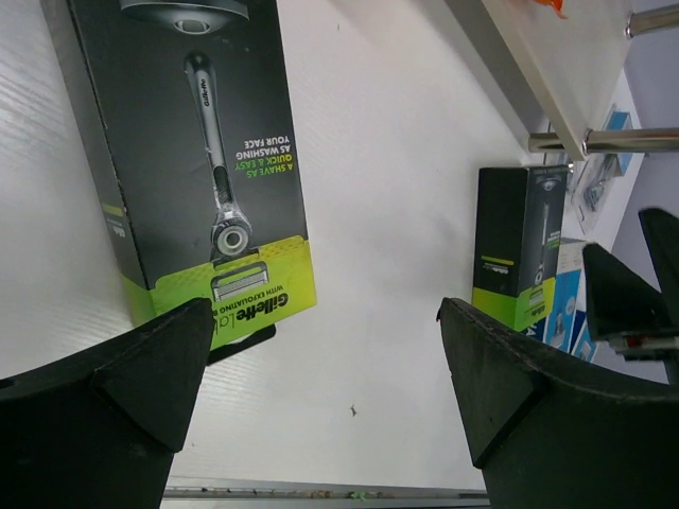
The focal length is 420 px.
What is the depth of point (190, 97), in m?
0.190
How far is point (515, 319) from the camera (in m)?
0.449
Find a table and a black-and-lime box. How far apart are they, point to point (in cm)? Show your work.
Table: pixel (403, 212), depth ≈ 38.2 cm
Black-and-lime box: pixel (202, 159), depth ≈ 19.8 cm
Difference in the image plane ≈ 12.4 cm
Depth difference = 38.2 - 19.8 = 18.4 cm
Total distance = sqrt(difference in the image plane^2 + depth difference^2) = sqrt(12.4^2 + 18.4^2) = 22.2 cm
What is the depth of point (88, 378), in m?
0.079
